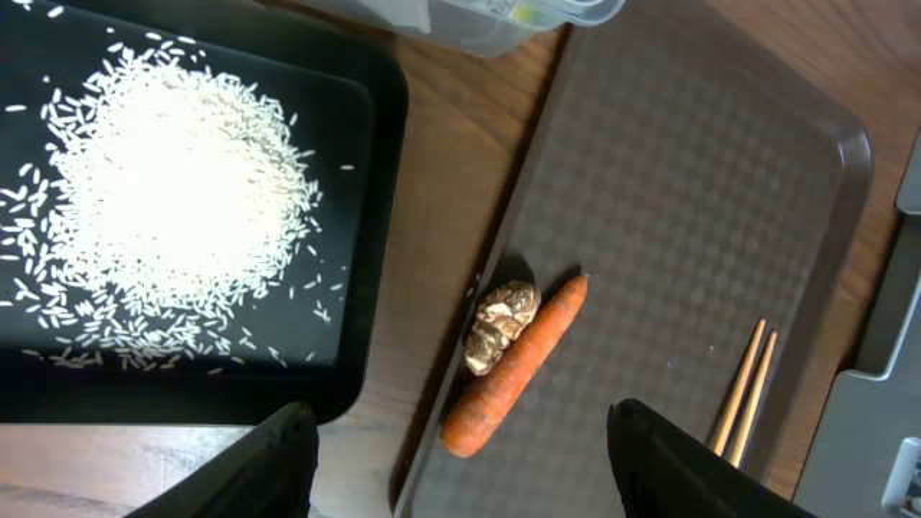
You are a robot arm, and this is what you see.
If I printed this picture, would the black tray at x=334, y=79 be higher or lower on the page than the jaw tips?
Higher.
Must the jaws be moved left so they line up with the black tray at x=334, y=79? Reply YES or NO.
YES.
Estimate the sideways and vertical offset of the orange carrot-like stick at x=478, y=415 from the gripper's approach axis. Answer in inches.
Right by 0.3 in, then down by 4.9 in.
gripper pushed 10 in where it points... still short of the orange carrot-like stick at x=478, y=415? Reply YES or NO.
NO.
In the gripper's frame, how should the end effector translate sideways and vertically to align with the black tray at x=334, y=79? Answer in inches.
Left by 2.7 in, then up by 1.9 in.
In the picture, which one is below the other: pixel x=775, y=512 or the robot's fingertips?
Pixel x=775, y=512.
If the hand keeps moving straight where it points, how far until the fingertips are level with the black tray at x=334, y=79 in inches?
7.6 in.
